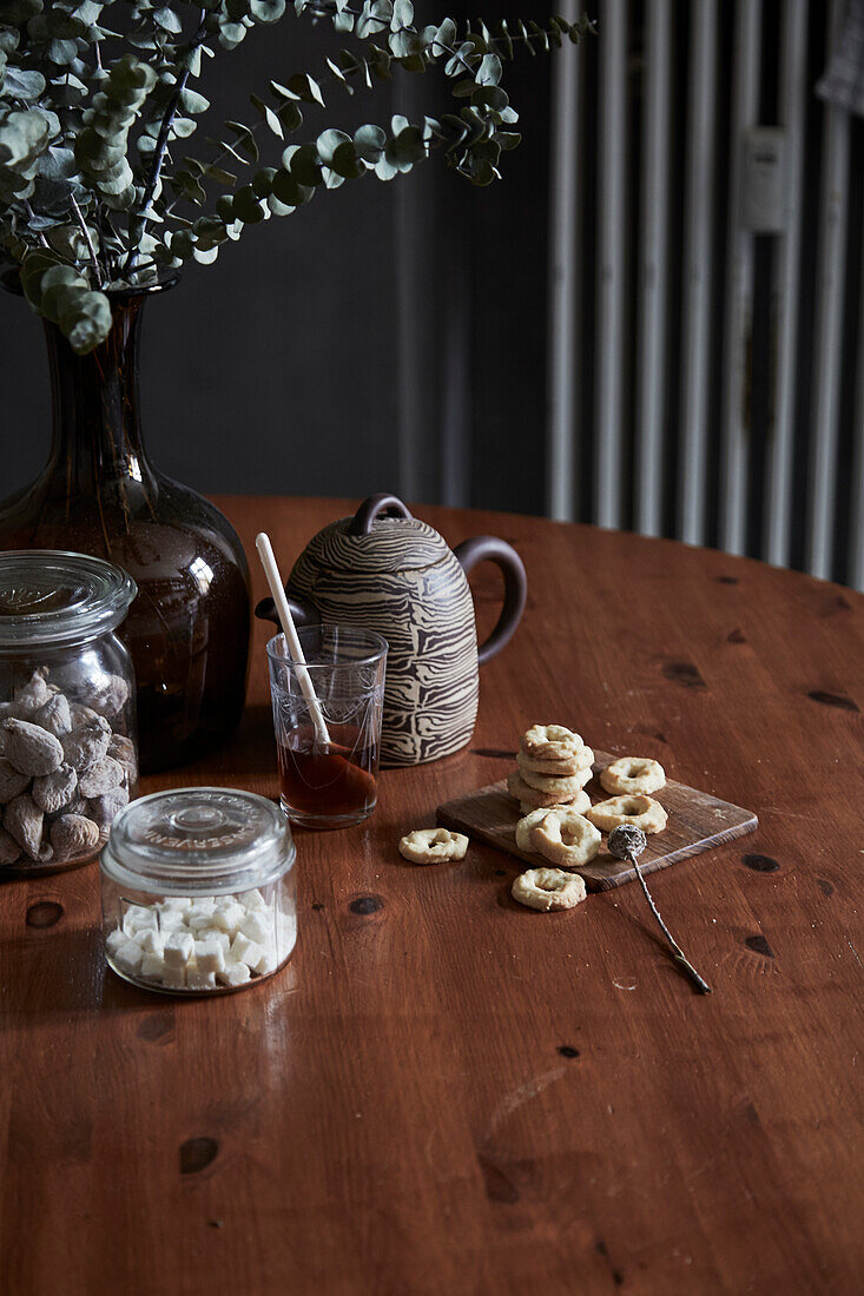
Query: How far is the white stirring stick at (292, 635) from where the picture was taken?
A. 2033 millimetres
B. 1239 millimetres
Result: B
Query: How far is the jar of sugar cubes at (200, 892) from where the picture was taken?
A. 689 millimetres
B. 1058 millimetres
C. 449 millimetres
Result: B
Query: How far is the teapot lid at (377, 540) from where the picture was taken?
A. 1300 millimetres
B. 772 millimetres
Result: A
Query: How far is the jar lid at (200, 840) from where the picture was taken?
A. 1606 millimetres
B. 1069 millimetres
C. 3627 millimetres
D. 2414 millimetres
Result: B
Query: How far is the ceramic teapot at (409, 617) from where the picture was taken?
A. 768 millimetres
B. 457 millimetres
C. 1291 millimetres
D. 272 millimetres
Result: C
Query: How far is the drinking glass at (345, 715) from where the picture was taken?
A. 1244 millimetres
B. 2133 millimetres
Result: A
